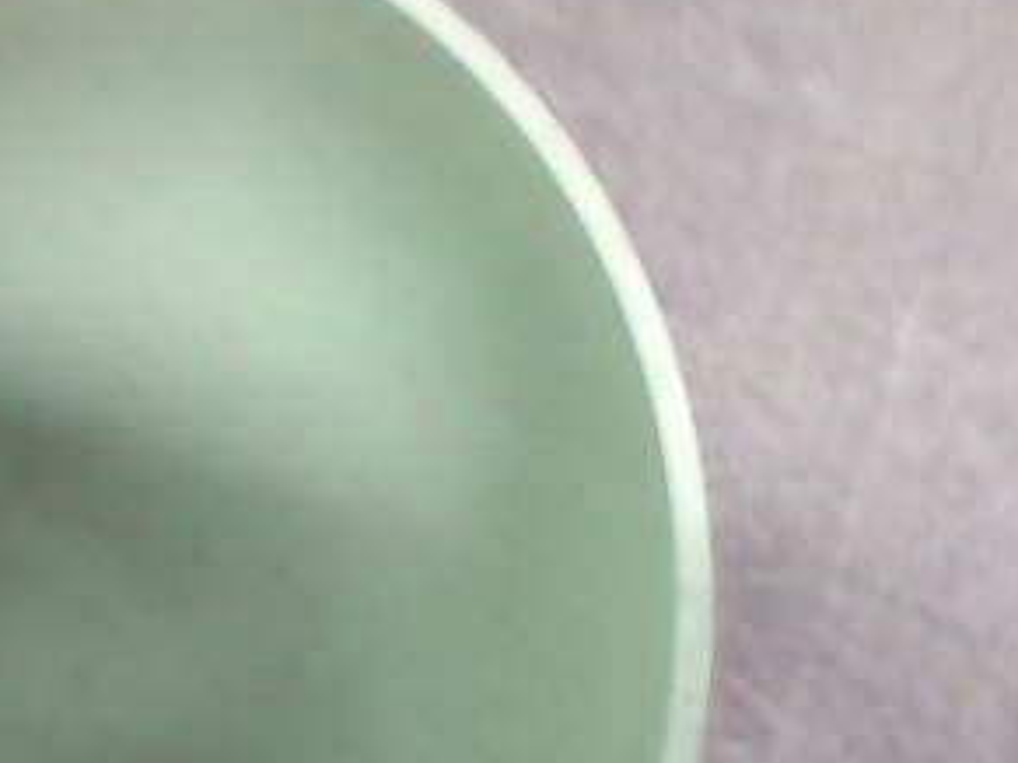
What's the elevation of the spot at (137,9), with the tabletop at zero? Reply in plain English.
Its height is 8.2 cm.
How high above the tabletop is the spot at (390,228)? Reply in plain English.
It's 6.8 cm up.
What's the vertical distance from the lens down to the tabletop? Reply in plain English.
It's 27.0 cm up.
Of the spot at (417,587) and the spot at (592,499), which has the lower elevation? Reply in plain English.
The spot at (417,587) is lower.
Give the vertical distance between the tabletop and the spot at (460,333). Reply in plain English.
It's 6.6 cm up.
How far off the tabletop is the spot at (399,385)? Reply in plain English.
Its height is 5.0 cm.
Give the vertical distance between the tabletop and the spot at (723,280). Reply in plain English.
It's 0.0 cm up.
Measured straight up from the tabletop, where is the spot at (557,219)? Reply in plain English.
Its height is 9.6 cm.
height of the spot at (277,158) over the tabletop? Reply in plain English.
Its height is 6.6 cm.
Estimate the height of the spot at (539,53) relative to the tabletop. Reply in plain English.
It's 0.0 cm up.
